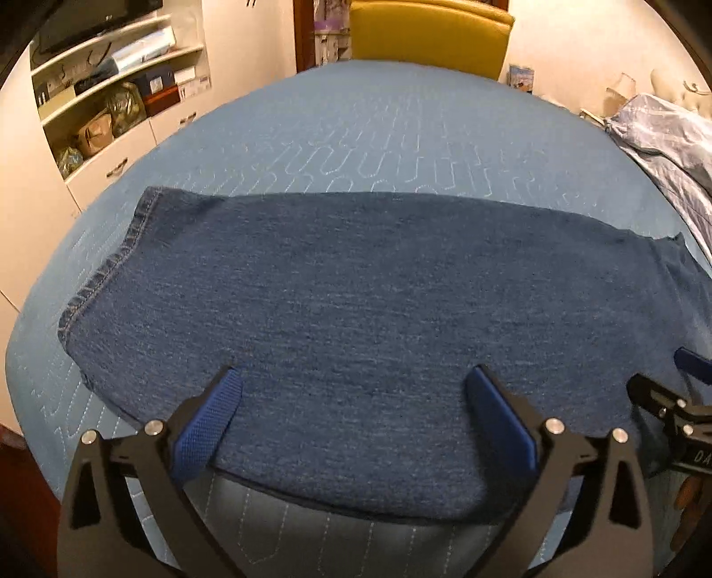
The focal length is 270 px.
How much farther into the scene does pixel (x=307, y=69) lie than pixel (x=346, y=106) in centimeters? Leave out the unit. 133.7
What's the depth of pixel (x=319, y=172) in this frame in centimeters? Leave out the unit. 27.0
Could you check which is nearer to the camera, pixel (x=312, y=167) or the blue quilted cover at (x=378, y=120)? pixel (x=312, y=167)
